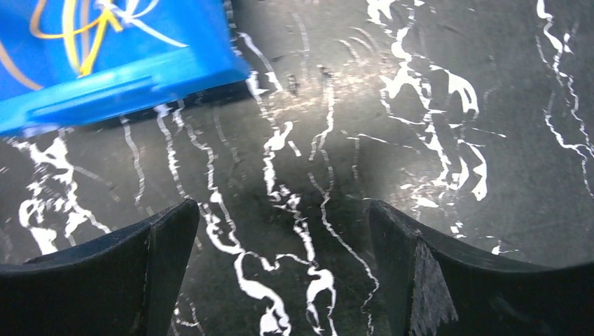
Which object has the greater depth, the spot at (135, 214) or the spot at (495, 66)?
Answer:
spot at (135, 214)
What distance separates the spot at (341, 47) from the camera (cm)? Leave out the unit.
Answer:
18.5
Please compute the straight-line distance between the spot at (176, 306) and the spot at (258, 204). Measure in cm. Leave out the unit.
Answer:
10.1
